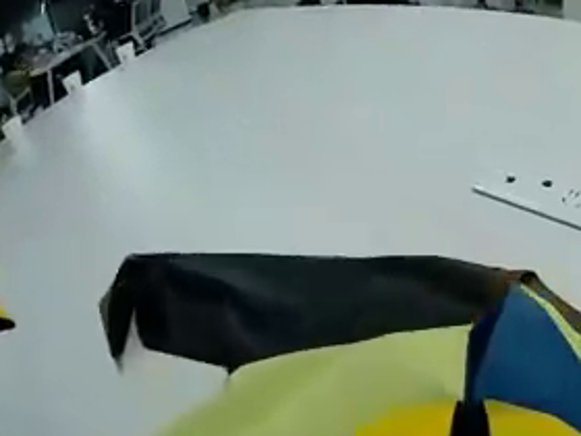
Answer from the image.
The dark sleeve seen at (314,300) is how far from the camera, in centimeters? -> 31 centimeters
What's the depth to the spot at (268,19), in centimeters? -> 136 centimeters
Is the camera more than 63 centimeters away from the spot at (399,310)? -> No
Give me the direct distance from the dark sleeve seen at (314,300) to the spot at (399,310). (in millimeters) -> 64 millimeters
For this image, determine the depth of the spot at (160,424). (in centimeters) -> 28 centimeters
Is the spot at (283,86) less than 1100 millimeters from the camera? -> Yes
